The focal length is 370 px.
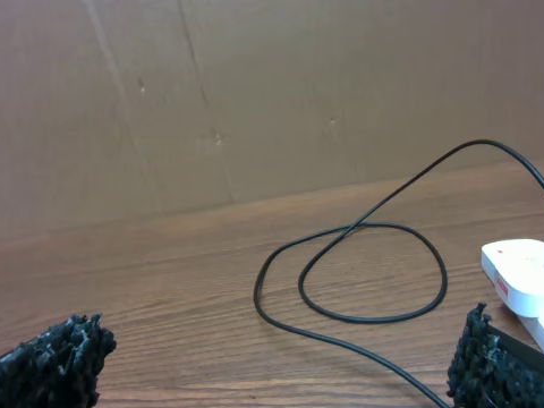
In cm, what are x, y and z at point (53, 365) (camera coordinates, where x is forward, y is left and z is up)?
(7.6, 4.5, -3.3)

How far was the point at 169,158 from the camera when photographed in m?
0.646

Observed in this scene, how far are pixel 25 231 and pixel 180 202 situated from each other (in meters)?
0.339

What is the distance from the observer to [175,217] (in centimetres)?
66.6

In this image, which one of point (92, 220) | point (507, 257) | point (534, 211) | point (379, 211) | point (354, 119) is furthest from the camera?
point (92, 220)

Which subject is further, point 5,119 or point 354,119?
point 5,119

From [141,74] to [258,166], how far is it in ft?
0.785

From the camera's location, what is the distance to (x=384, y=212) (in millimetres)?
517

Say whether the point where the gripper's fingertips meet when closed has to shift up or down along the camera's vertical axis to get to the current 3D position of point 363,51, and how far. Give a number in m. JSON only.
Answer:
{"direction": "up", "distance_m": 0.261}

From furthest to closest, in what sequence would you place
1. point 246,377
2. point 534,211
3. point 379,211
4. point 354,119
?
point 354,119, point 379,211, point 534,211, point 246,377

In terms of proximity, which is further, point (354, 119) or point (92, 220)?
point (92, 220)

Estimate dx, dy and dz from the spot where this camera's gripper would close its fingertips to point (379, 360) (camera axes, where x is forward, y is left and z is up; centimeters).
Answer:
(18.3, -7.9, -8.5)

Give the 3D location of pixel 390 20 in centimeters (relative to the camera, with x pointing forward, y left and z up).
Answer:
(51.9, -17.0, 26.3)

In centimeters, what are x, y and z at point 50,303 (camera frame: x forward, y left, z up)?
(49.7, 29.6, -13.3)

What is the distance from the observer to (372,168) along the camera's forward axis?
0.613 metres

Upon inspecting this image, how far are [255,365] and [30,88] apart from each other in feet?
1.948

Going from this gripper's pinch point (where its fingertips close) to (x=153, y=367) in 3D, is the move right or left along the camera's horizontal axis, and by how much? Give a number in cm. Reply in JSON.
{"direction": "left", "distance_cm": 11.5}

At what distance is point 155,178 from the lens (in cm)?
66.5

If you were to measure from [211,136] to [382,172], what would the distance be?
0.294 metres

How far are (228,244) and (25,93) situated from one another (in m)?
0.439

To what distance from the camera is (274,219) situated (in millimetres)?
574

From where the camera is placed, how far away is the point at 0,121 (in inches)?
25.71

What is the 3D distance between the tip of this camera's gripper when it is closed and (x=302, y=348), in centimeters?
25.7

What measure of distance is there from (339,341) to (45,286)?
0.456m

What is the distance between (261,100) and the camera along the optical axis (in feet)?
1.927

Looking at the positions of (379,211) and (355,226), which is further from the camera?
(379,211)

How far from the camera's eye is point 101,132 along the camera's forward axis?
0.640m
